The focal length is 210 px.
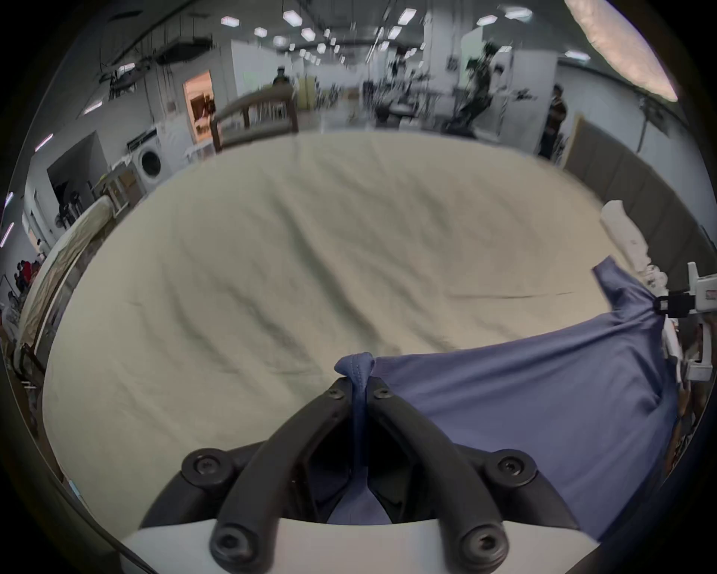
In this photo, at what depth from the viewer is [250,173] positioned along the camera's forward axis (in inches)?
16.25

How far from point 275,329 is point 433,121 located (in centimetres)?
427.8

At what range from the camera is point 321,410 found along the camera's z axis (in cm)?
7.5

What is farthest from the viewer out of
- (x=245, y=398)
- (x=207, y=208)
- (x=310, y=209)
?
(x=207, y=208)

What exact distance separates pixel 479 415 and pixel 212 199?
1.764 feet

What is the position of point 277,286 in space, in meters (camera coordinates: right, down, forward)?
(-0.083, -0.001, 0.207)

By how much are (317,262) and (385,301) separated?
3.37 inches

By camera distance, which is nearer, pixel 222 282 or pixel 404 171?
pixel 222 282

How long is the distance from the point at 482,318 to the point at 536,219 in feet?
0.979

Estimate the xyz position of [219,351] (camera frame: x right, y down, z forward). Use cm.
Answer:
(-12.9, 5.9, 16.3)

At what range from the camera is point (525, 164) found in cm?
55.2

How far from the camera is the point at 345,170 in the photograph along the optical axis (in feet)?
1.242

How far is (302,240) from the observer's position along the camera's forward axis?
0.810 feet

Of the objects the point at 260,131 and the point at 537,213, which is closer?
the point at 537,213

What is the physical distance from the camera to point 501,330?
0.174 m

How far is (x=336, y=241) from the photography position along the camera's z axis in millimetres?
245

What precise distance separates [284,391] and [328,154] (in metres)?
0.509

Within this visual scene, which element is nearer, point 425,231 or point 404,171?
point 425,231

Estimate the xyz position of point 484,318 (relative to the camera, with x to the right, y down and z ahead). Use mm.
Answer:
(122, 31, 182)

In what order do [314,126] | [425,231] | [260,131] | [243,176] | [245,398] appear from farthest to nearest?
[314,126], [260,131], [243,176], [425,231], [245,398]

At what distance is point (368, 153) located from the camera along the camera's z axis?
455 millimetres

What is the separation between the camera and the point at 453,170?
0.401 metres

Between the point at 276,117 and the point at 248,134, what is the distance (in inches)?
218.00
